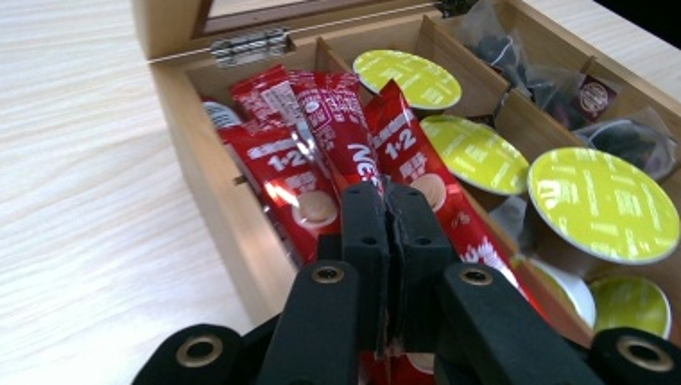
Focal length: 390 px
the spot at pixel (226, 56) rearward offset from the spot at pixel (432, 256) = 4.0 in
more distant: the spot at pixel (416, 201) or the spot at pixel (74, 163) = the spot at pixel (74, 163)
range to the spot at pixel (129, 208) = 8.3 in
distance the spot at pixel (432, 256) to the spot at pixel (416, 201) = 0.9 in
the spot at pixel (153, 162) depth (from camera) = 9.1 in
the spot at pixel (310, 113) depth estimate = 5.8 in
